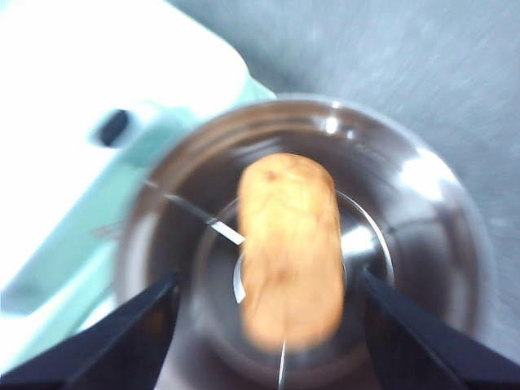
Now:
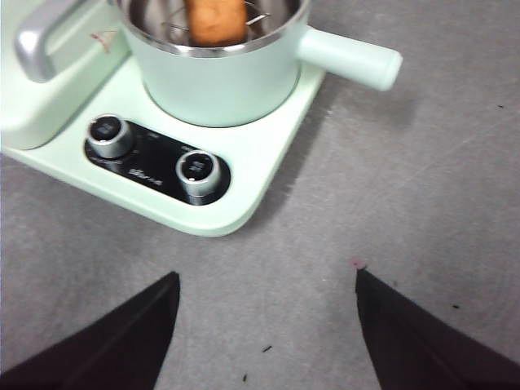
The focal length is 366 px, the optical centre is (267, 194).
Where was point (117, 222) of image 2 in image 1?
out of view
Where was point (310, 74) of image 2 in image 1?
hidden
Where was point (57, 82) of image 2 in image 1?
[29, 317]
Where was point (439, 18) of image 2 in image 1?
out of view
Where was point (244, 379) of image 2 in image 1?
out of view
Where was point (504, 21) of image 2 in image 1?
out of view
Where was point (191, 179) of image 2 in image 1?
out of view
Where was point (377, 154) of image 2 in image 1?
out of view
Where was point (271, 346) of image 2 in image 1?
out of view
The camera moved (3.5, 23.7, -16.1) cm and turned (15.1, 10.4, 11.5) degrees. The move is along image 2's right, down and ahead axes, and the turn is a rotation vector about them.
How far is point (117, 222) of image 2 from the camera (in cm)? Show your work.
Same point in image 1: out of view, so can't triangulate
Depth by eye ≈ 34.7 cm
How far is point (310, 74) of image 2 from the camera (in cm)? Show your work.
Same point in image 1: hidden, so can't triangulate
Depth by eye ≈ 36.3 cm
